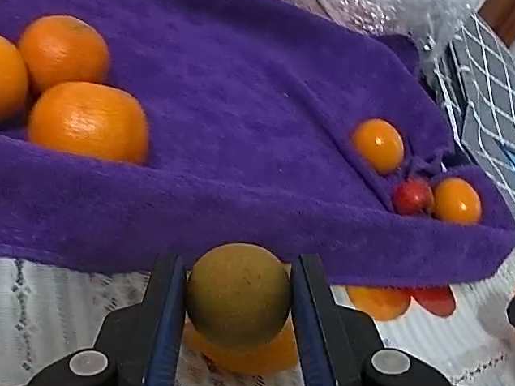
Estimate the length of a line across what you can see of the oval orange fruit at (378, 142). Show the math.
Actual span ≈ 3.4 cm
Opposite edges: (361, 123), (399, 166)
Span in the image = sqrt((399 - 361)^2 + (166 - 123)^2) = 57 px
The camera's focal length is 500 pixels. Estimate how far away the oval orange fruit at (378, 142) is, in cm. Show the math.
Depth = focal length * actual span / span in the image = 500 * 3.4 / 57 = 29.8 cm
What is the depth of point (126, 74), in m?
0.25
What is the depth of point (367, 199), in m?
0.28
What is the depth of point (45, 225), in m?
0.15
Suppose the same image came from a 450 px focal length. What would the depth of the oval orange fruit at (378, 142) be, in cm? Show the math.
Depth = focal length * actual span / span in the image = 450 * 3.4 / 57 = 26.8 cm
